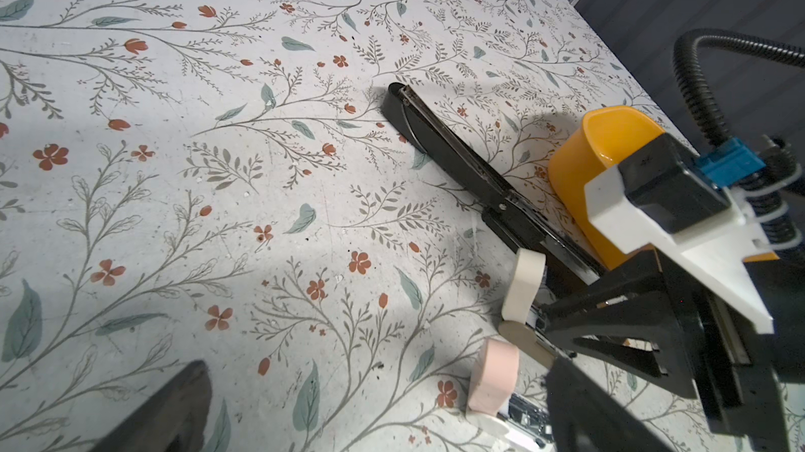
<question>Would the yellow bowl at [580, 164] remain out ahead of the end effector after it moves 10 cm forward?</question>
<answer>yes</answer>
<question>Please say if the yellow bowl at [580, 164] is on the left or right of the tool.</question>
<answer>right</answer>
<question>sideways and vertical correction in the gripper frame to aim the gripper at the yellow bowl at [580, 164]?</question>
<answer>right by 19.8 cm, down by 4.3 cm</answer>
